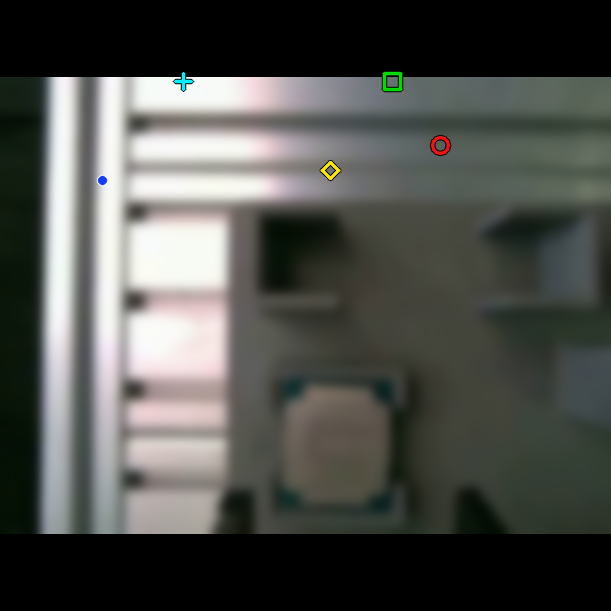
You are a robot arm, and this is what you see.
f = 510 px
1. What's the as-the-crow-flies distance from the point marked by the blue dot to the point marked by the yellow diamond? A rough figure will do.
Around 103 mm
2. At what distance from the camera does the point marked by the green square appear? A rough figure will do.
Around 229 mm
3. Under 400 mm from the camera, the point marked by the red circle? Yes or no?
Yes
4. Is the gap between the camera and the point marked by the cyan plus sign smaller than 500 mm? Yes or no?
Yes
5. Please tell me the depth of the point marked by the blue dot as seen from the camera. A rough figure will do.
Around 233 mm
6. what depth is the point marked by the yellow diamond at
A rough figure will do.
Around 230 mm
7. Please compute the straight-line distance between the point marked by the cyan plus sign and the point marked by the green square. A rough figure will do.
Around 94 mm
